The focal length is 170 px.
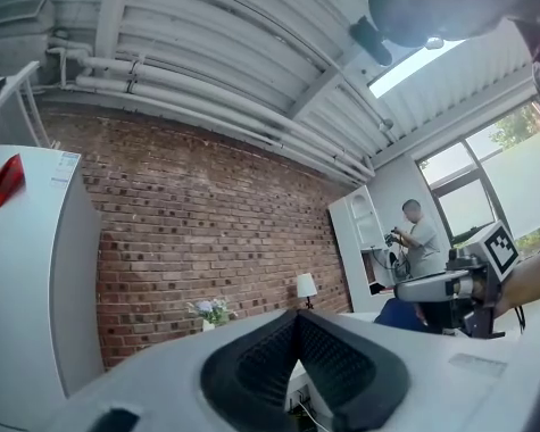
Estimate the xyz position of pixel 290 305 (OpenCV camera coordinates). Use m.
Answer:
(0.159, 0.738, 1.301)

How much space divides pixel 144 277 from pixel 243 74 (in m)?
1.846

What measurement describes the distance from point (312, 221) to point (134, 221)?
1.605 m

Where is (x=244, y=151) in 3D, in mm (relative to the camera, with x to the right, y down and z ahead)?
(-260, -656, 1720)

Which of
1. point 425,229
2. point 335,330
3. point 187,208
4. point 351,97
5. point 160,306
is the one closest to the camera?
point 335,330

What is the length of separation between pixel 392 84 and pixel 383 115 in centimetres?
89.0

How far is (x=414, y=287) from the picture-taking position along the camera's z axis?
17.3cm

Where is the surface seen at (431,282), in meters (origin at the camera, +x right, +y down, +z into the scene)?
(0.210, 0.085, 0.158)

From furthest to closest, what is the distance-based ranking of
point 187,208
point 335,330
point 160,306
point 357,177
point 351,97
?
point 357,177, point 351,97, point 187,208, point 160,306, point 335,330

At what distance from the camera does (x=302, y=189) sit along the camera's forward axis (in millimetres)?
2005

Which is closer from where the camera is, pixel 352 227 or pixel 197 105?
pixel 197 105

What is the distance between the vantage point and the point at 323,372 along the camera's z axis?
7.0 cm

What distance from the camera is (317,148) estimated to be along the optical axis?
2.064 meters

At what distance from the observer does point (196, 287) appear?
1006 mm

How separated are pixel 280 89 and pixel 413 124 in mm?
2155

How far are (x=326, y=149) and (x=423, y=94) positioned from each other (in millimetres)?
1589

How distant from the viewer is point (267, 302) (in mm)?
1209

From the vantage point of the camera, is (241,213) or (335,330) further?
(241,213)

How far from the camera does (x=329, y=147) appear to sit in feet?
6.367

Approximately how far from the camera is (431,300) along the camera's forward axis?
6.02 inches

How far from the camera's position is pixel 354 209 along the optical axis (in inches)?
70.30

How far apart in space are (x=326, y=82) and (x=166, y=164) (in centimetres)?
161.7

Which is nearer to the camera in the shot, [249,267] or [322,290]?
[249,267]
